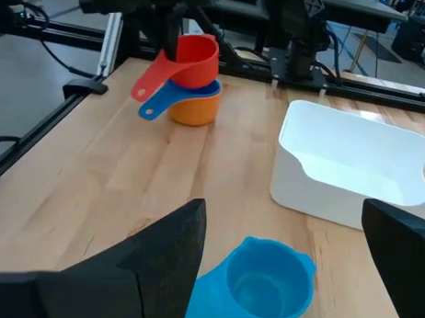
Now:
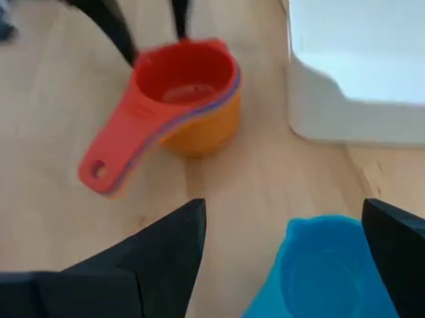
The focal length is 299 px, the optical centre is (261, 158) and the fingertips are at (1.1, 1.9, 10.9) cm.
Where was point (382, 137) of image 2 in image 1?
[332, 215]
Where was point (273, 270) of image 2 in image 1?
[224, 262]
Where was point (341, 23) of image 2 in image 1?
[323, 137]
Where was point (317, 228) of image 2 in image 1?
[265, 249]
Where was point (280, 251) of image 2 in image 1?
[233, 252]
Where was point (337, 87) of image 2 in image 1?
[301, 167]
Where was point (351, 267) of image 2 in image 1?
[283, 287]
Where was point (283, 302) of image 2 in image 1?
[229, 292]
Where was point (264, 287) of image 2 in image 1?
[212, 271]
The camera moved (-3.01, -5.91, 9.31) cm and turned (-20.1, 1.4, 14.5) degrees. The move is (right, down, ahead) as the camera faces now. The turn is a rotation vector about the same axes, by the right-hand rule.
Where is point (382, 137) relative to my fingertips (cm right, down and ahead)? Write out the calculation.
In image 1: (332, 215)
Lens distortion: small
With the camera's turn undone = (332, 215) rotated by (20.1, -1.4, -14.5) degrees = (323, 91)
Disparity in x = 323 - 382 = -59 px
Pixels from centre = 323 - 261 = 62 px
Depth = (focal length × move right - pixels from centre × move ahead) / disparity = (299 × (-3.01) - 62 × 9.31) / (-59) = (-899.99 - 577.22) / (-59) = -1477.21 / (-59) = 25.0 cm
Right of the camera = (x - centre x) × depth / focal length = (382 - 261) × 25.0 / 299 = 10.1 cm
Down from the camera = (y - centre y) × depth / focal length = (137 - 158) × 25.0 / 299 = -1.8 cm
Offset = (right, down, depth) - fingertips = (10.1, -1.8, 25.0) - (1.1, 1.9, 10.9) = (9.0, -3.7, 14.1) cm
Would closing now pinch that exact spot? no
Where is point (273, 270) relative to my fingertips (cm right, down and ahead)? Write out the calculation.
In image 1: (224, 262)
Lens distortion: small
With the camera's turn undone = (224, 262) rotated by (20.1, -1.4, -14.5) degrees = (232, 161)
Disparity in y = 161 - 270 = -109 px
Pixels from centre = 161 - 158 = 3 px
Depth = (focal length × move down - pixels from centre × move ahead) / disparity = (299 × (-5.91) - 3 × 9.31) / (-109) = (-1767.09 - 27.93) / (-109) = -1795.02 / (-109) = 16.5 cm
Right of the camera = (x - centre x) × depth / focal length = (273 - 261) × 16.5 / 299 = 0.7 cm
Down from the camera = (y - centre y) × depth / focal length = (270 - 158) × 16.5 / 299 = 6.2 cm
Offset = (right, down, depth) - fingertips = (0.7, 6.2, 16.5) - (1.1, 1.9, 10.9) = (-0.4, 4.3, 5.6) cm
Would closing now pinch that exact spot? no
